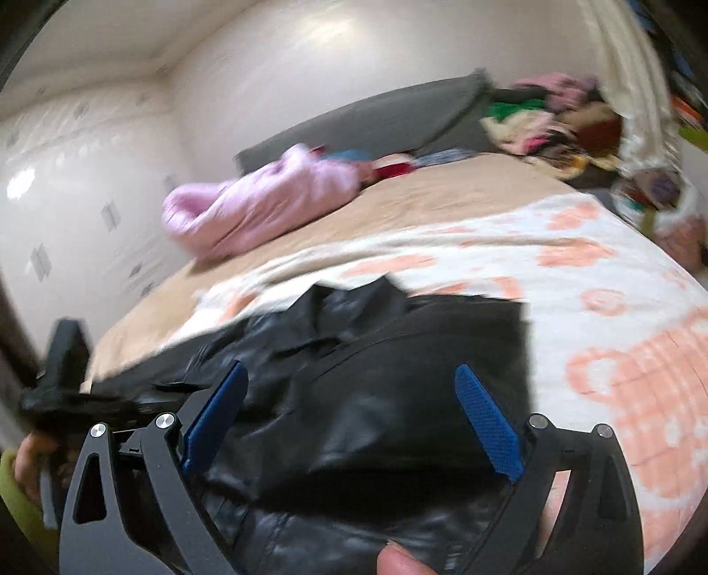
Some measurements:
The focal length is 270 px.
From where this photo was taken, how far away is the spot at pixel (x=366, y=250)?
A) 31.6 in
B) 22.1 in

B

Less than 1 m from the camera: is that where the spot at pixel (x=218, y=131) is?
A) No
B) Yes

A

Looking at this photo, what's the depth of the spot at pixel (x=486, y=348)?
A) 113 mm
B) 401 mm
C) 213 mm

C

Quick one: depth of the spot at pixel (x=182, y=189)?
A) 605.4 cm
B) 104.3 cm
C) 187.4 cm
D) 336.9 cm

B

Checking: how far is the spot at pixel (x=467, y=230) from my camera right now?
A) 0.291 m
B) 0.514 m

B

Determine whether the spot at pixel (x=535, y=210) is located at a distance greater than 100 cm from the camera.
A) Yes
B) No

B

